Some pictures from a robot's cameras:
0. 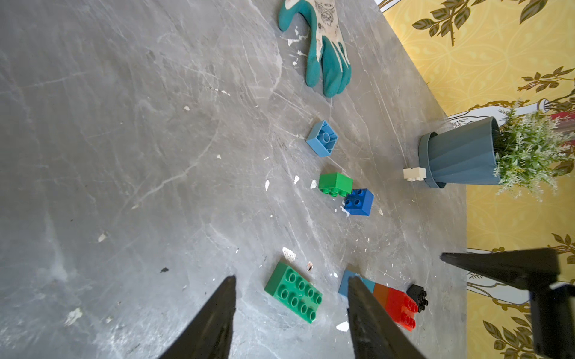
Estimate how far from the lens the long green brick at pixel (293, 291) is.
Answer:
21.3 cm
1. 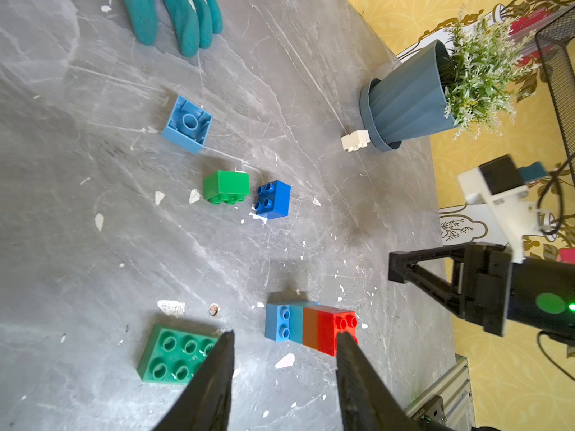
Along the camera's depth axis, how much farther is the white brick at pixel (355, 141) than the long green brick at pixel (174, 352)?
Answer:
19.9 cm
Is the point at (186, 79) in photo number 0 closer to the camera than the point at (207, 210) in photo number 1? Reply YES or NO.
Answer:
YES
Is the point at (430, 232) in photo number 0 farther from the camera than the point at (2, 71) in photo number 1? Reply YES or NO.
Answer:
YES
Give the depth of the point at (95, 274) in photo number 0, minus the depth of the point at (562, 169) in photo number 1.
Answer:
-39.7 cm
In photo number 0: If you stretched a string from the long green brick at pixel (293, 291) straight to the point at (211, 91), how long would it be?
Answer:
21.3 cm
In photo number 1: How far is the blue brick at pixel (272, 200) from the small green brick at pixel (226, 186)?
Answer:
5.3 cm
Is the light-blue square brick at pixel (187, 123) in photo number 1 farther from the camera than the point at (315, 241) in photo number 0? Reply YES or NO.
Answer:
NO
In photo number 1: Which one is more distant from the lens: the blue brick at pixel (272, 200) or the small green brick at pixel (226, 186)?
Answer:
The blue brick
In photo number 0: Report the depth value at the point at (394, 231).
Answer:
38.3 cm
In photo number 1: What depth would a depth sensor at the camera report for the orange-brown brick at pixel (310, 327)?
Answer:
22.7 cm
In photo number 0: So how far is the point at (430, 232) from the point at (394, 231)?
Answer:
16.6 cm
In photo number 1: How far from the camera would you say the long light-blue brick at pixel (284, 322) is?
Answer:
24.4 cm
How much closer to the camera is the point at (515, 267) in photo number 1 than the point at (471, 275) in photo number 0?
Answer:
43.4 cm
